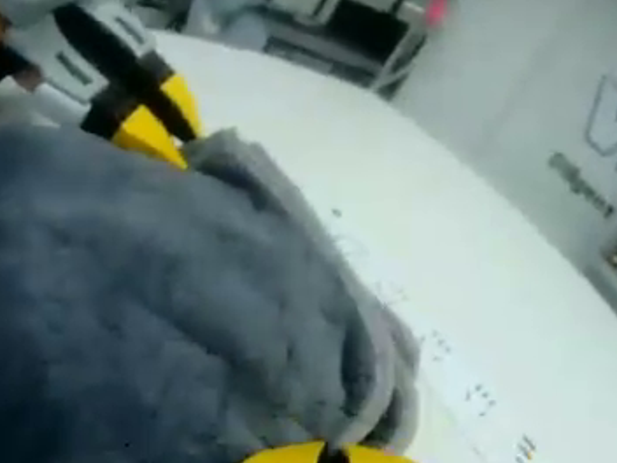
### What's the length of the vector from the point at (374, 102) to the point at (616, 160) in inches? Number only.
76.3

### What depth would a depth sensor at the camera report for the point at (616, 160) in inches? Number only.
66.3

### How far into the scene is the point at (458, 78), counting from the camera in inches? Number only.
88.2

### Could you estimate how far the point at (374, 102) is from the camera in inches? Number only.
32.4

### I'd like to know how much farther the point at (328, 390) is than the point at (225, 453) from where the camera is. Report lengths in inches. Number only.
1.1

